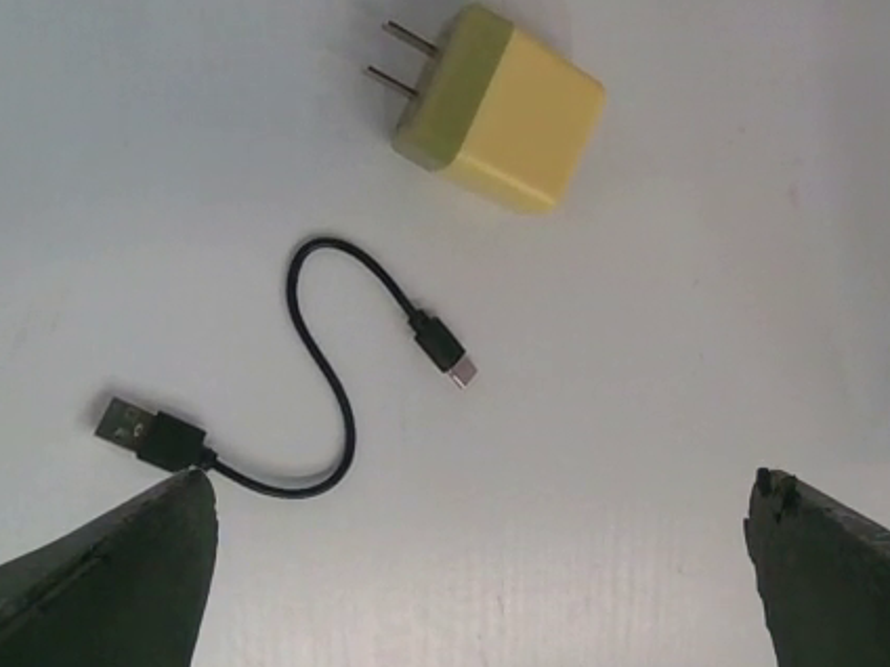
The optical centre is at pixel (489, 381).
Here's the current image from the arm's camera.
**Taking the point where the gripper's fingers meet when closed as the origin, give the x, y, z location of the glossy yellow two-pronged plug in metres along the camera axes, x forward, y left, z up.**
(0.084, -0.006, 0.089)

